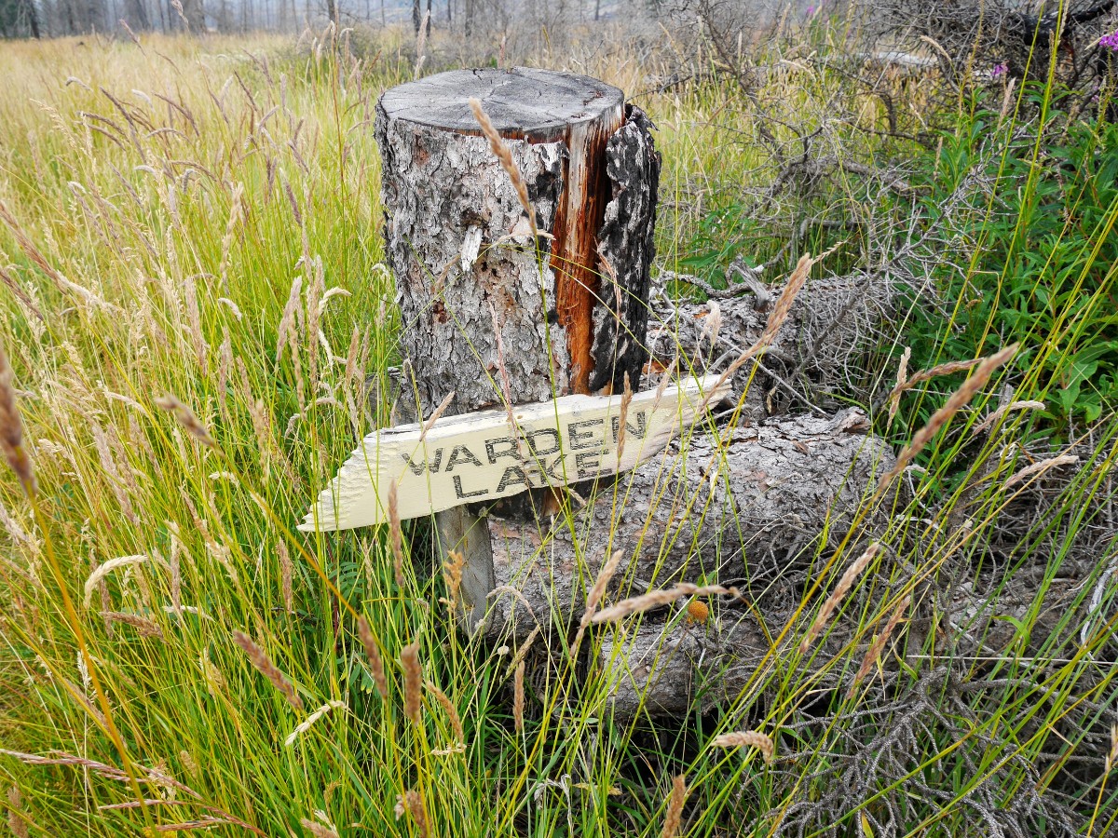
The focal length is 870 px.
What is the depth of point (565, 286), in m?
0.925
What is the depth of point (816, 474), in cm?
105.8
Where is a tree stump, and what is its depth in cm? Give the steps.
Location: (505, 270)
Edge pixels: (470, 624), (527, 69)
Size in the image = sqrt((527 - 470)**2 + (624 - 69)**2) = 558 px
True size ~ 58.9 cm
Distance = focal length * true size / size in the image = 870 * 58.9 / 558 = 91.8 cm
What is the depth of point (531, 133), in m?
0.866
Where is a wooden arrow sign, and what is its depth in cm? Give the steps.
Location: (503, 452)
Edge pixels: (298, 526), (728, 389)
Size in the image = sqrt((728 - 298)**2 + (526 - 389)**2) = 451 px
True size ~ 47.3 cm
Distance = focal length * true size / size in the image = 870 * 47.3 / 451 = 91.2 cm
